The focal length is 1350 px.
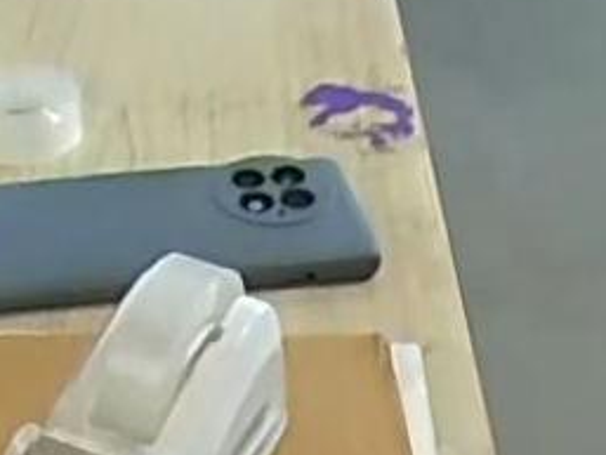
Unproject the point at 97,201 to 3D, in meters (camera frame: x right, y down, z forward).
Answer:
(-0.083, -0.010, 0.540)

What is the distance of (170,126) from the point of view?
628mm

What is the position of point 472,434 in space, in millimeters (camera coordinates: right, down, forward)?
(57, 71, 467)

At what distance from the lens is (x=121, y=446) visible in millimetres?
386

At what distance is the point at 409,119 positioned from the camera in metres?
0.639

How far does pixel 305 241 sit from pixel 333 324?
0.041m

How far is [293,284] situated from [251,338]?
111mm

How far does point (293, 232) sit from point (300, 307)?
1.54 inches

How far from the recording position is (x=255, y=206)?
0.550 metres

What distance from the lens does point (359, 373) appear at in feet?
1.623

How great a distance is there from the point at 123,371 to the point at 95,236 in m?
0.142

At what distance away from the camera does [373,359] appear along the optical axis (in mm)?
499

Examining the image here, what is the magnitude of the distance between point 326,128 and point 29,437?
0.299 metres

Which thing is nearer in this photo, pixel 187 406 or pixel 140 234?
pixel 187 406

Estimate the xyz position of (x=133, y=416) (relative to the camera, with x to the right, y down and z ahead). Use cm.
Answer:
(-4.9, 5.5, 39.0)

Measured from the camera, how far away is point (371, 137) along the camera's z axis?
0.625 m

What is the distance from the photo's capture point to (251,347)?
16.19 inches

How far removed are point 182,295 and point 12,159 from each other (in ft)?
0.718

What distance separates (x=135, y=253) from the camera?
20.54 inches
